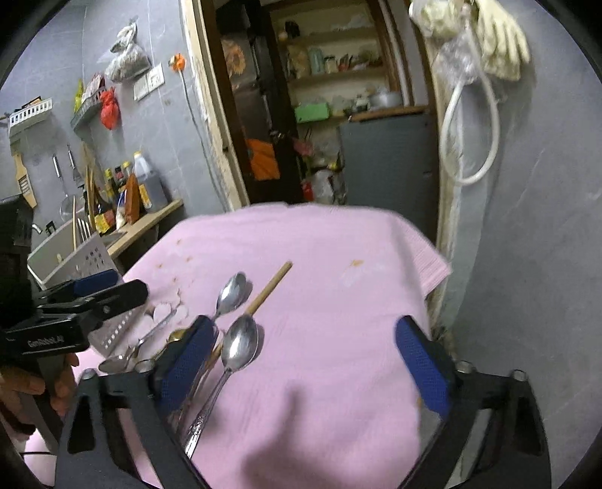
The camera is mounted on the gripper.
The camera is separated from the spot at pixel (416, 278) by 27cm.
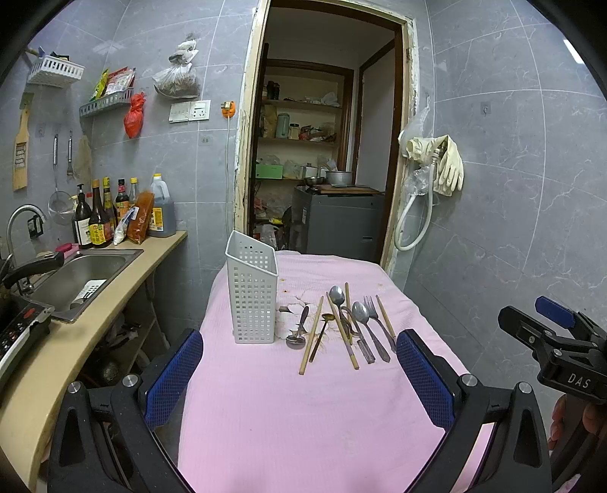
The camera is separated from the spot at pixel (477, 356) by 60cm.
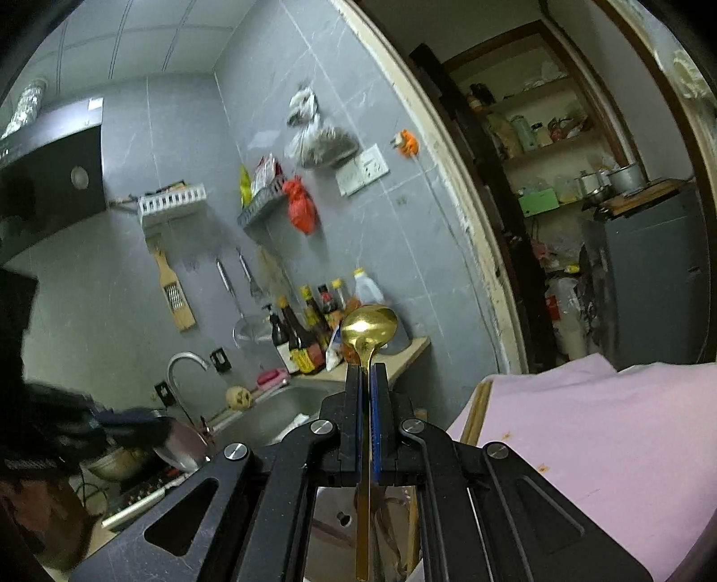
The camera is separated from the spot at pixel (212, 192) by 92cm.
